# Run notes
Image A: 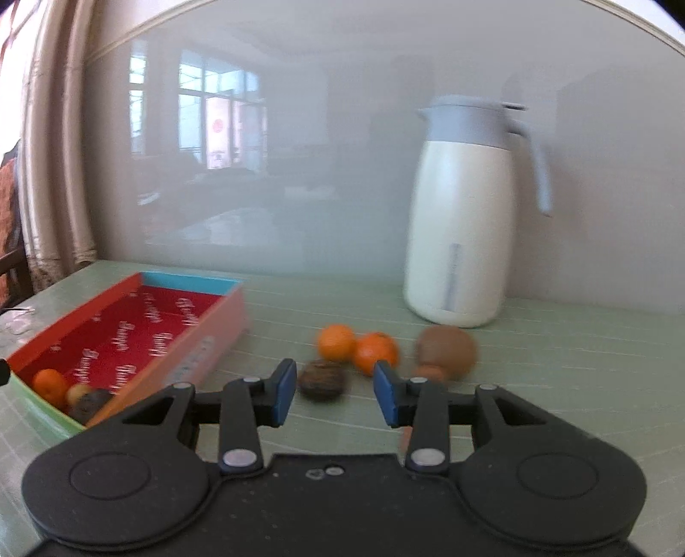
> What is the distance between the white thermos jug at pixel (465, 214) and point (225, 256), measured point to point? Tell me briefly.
Roughly 16.7 inches in a straight line.
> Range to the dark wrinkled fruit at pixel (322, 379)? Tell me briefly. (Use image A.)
Around 10.0 inches.
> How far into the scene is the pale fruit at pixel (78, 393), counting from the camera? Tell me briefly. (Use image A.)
The pale fruit at pixel (78, 393) sits about 7.9 inches away.
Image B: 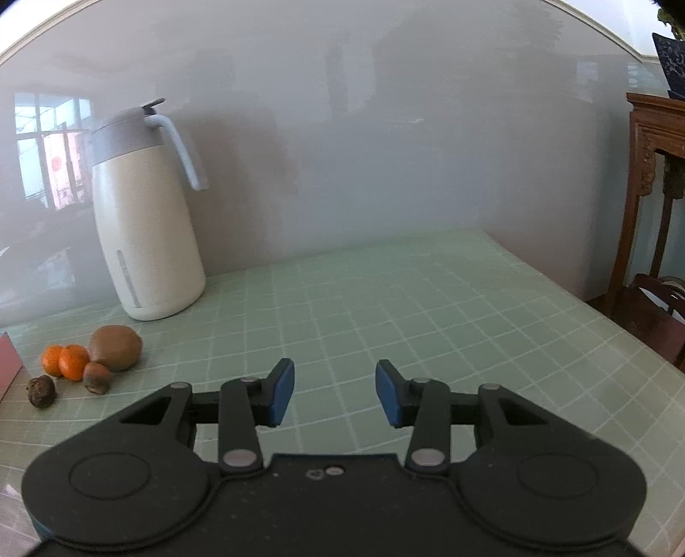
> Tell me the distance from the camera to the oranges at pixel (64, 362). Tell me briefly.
The camera is 9.8 inches from the oranges at pixel (64, 362).
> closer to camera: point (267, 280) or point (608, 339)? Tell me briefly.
Point (608, 339) is the nearer one.
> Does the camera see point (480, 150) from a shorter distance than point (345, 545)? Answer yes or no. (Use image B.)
no
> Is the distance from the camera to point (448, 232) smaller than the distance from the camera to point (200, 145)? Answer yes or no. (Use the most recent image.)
no
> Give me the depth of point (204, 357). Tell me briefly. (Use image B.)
Maybe 11.6 inches.
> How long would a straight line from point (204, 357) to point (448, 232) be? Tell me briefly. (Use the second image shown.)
Roughly 17.4 inches.
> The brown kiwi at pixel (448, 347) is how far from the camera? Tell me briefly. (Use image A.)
I'd estimate 10.4 inches.
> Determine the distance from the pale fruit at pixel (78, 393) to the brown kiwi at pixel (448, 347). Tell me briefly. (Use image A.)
It comes to 13.0 inches.
